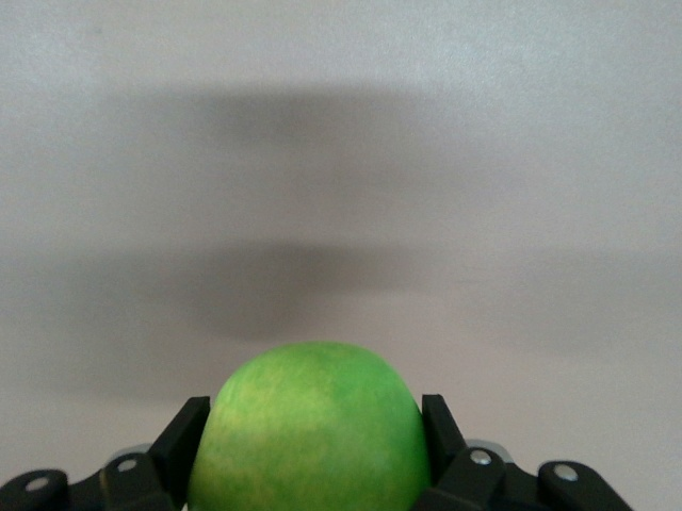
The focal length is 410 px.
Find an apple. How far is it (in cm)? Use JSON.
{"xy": [313, 428], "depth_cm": 11.4}
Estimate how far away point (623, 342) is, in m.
0.295
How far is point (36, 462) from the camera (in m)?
0.401
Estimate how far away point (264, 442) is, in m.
0.112
